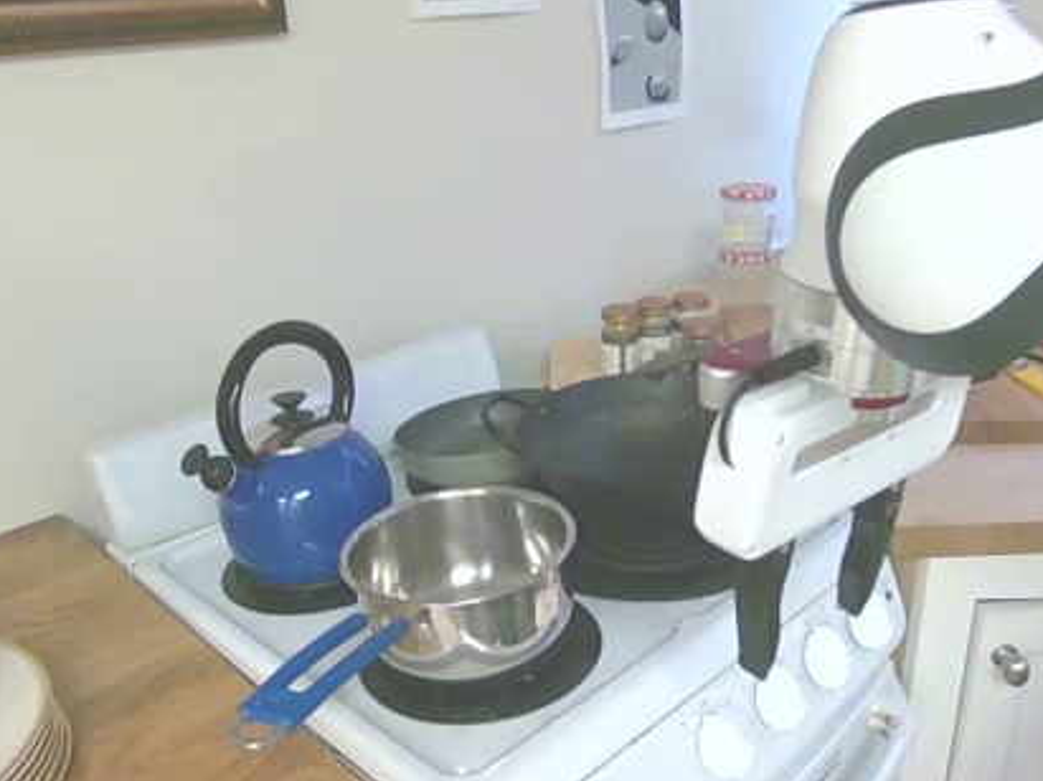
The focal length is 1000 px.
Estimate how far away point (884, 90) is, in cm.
43.7
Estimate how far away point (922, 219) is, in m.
0.345
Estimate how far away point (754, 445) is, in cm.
47.0
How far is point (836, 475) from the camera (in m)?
0.518
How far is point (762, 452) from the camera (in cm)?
46.9
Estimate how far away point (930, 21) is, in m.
0.424
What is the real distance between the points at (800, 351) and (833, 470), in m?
0.070
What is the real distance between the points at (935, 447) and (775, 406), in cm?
16.6
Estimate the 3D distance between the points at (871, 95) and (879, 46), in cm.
2.0
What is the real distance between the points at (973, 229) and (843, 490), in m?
0.219
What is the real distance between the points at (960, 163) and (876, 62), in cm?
12.2
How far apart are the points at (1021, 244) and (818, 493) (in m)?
0.207
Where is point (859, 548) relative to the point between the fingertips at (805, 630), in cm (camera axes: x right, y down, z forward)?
3.3, -4.8, 0.5
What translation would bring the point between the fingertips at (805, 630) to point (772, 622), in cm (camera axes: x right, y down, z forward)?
-3.4, -1.5, -5.2
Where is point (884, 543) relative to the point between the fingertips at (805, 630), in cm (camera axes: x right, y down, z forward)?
4.8, -5.1, 0.1
